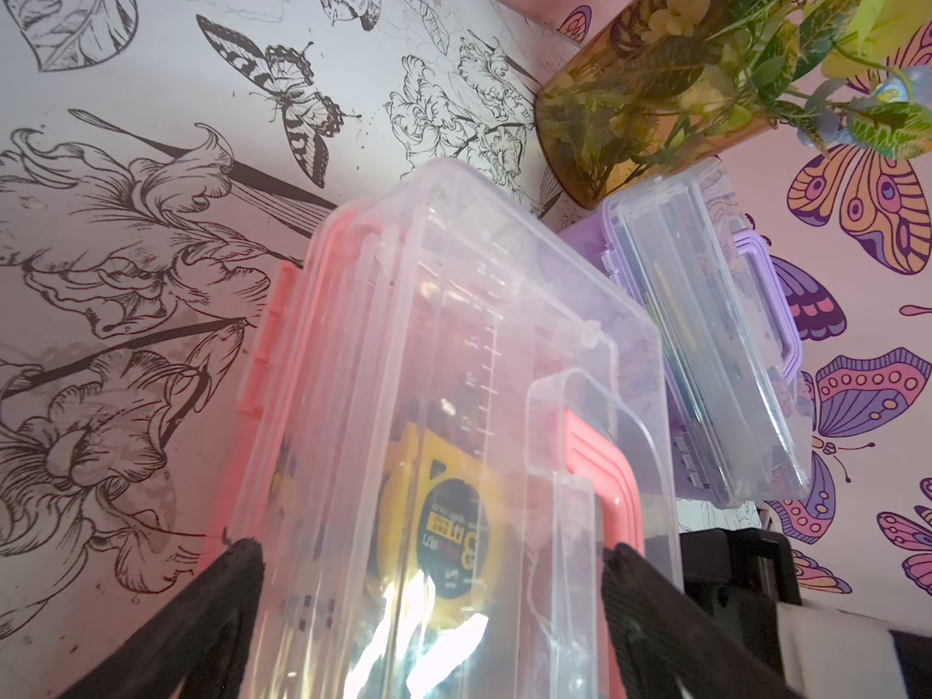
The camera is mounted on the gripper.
<question>Is the purple handle seen at 751,246 less than 200 mm from where the fingers end?</question>
<answer>no</answer>
<question>How far am I from the lid seen at 684,258, measured at the fingertips (millimetres)? Digits only.</question>
<answer>300</answer>
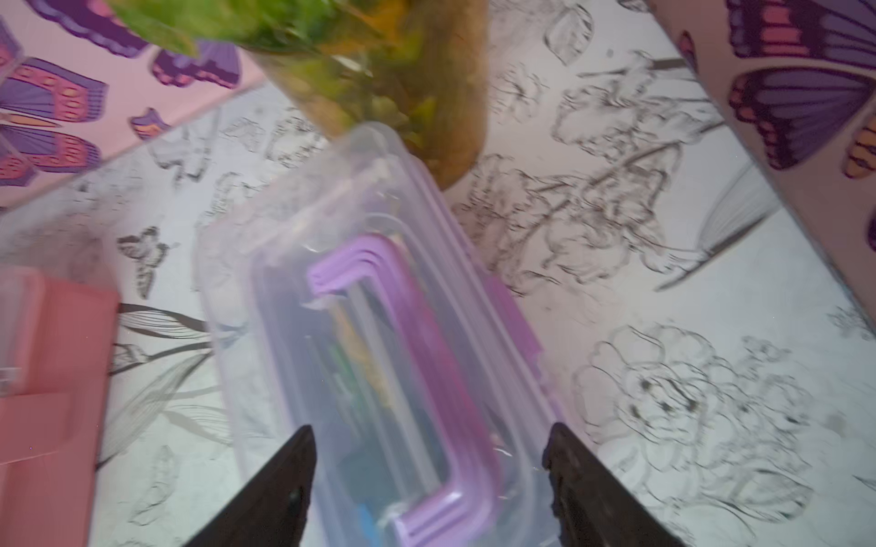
<question>Is the purple latch seen at 454,515 less than 70 mm from where the fingers end?</question>
<answer>yes</answer>
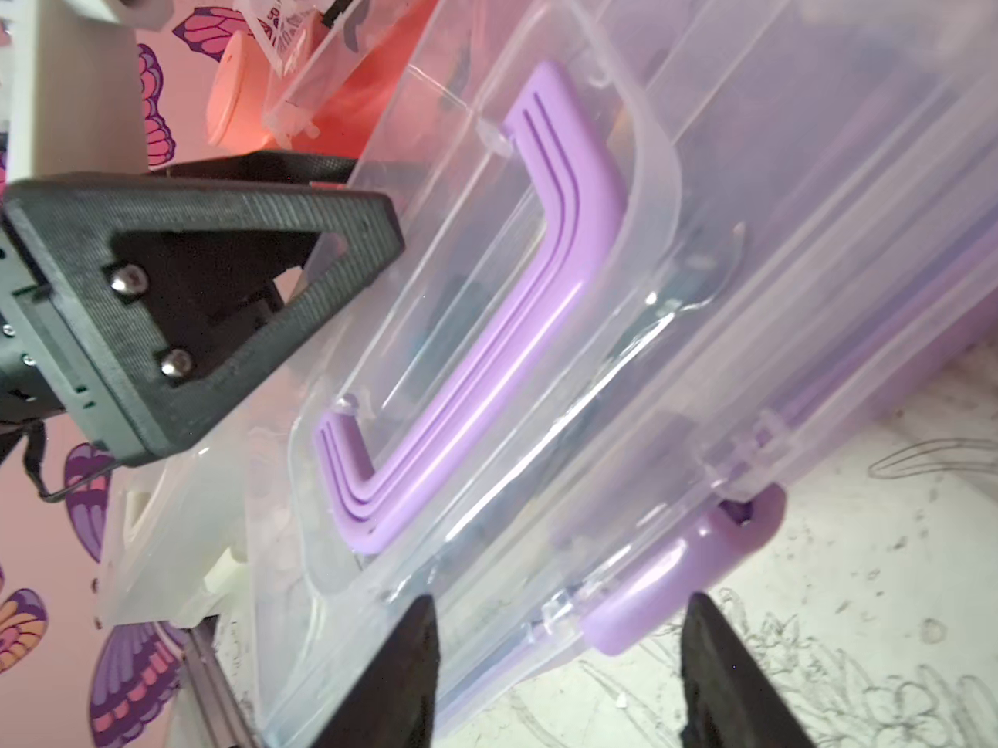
<question>Is the purple latch seen at 383,497 less than 90 mm from where the fingers end?</question>
<answer>yes</answer>
